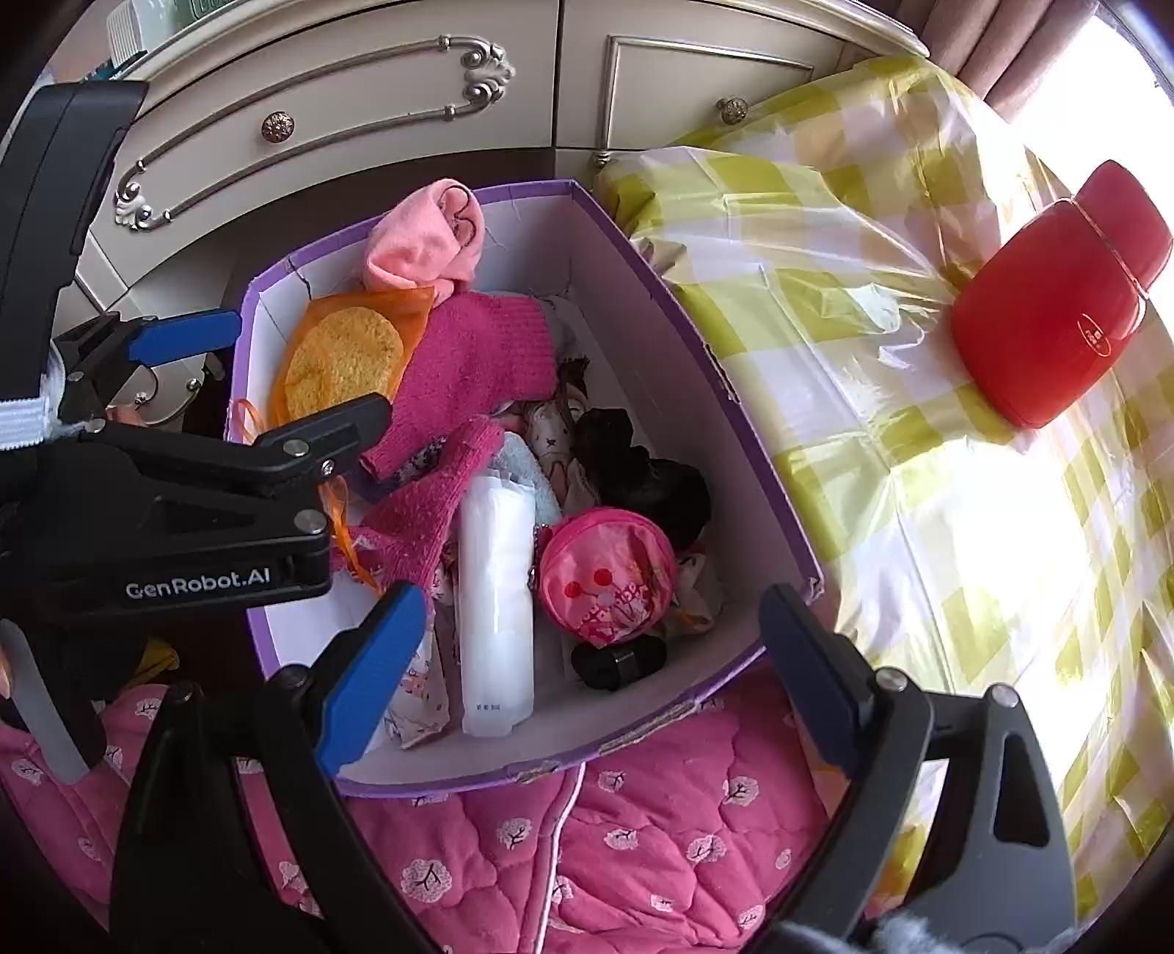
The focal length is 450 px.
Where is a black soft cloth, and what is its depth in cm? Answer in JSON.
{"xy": [666, 492], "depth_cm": 23.1}
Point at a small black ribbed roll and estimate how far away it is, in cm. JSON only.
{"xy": [613, 667], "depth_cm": 21.1}
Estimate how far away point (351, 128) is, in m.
0.250
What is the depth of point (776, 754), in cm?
18.6
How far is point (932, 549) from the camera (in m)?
0.189
